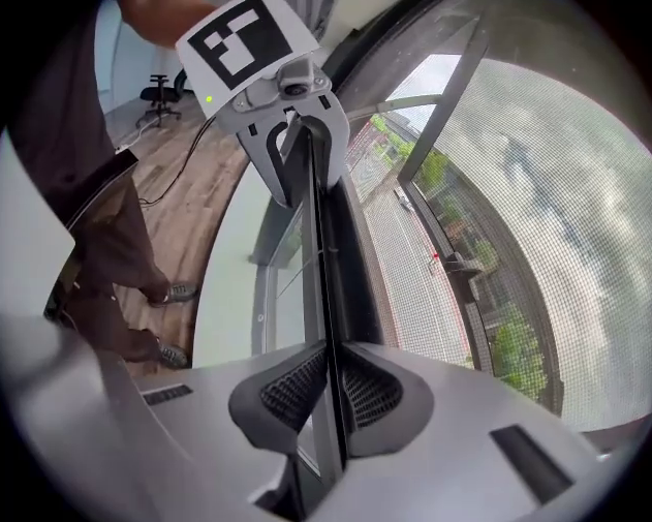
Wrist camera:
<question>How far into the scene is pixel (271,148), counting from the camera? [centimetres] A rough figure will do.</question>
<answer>13 centimetres</answer>
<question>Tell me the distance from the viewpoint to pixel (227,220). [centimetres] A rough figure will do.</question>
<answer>101 centimetres</answer>
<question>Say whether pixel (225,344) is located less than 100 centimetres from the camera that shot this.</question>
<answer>Yes</answer>
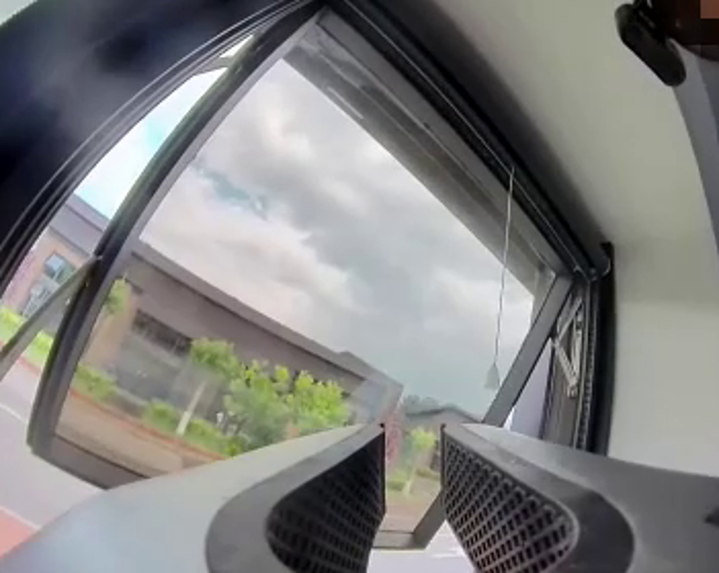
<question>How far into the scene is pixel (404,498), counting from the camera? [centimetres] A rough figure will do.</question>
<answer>61 centimetres</answer>
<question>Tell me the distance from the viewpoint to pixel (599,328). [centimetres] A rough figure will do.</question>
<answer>55 centimetres</answer>
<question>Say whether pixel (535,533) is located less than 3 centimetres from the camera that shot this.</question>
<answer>No</answer>
